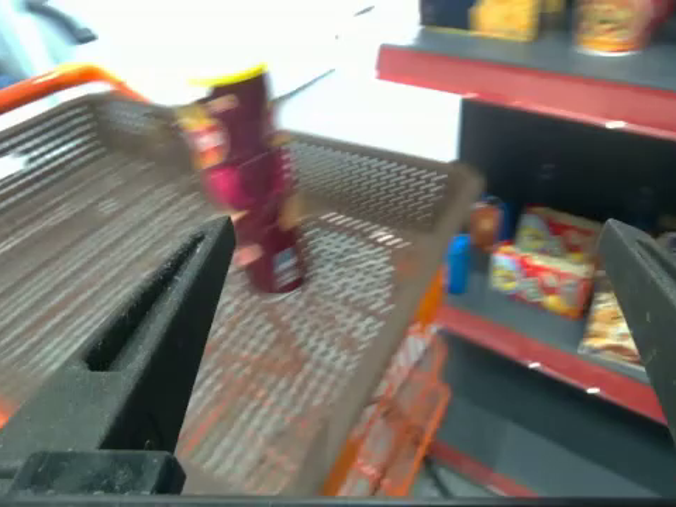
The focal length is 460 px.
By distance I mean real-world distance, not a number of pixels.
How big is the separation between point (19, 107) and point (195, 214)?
25.1 cm

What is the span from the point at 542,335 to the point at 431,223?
1.182 ft

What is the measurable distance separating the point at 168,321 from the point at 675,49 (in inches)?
23.08

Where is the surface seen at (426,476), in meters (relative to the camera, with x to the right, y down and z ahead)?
(0.184, 0.460, 0.950)

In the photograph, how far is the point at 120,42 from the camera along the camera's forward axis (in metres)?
1.633

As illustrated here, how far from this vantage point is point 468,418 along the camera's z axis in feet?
3.235

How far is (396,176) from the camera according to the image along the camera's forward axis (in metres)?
0.471

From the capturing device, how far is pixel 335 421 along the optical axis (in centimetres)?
28.5

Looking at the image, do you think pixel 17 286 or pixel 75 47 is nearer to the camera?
pixel 17 286

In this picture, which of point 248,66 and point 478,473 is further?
point 478,473

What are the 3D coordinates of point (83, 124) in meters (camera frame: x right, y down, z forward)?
(-0.310, -0.158, 0.614)

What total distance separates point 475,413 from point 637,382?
1.355 ft

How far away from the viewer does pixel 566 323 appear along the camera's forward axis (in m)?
0.711

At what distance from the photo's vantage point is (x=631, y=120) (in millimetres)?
442

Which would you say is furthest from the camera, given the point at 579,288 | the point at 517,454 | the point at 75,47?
the point at 75,47

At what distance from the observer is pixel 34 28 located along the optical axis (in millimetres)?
1586

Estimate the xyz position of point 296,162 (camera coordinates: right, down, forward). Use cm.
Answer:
(-4.2, -9.7, 51.6)

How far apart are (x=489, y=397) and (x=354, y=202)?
705mm

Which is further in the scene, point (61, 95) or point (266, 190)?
point (61, 95)

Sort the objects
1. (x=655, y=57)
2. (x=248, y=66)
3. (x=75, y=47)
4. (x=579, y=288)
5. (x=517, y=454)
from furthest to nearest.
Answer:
(x=75, y=47) > (x=517, y=454) > (x=579, y=288) > (x=655, y=57) > (x=248, y=66)

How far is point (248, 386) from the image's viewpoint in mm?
400

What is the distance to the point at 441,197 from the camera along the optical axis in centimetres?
45.8

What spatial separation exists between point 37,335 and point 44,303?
0.039m
